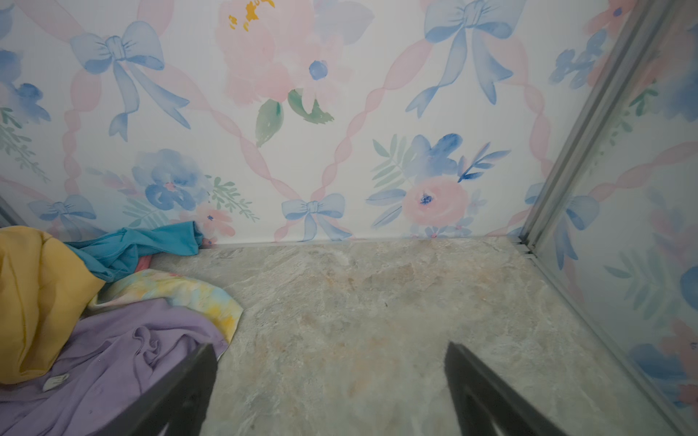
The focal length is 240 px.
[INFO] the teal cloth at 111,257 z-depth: 44.7 centimetres.
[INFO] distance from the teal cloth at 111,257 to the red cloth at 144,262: 6.7 centimetres.
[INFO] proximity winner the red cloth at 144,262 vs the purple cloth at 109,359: The purple cloth.
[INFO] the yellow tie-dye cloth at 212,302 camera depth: 43.0 centimetres.
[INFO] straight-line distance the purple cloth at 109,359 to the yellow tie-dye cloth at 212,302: 14.3 centimetres.
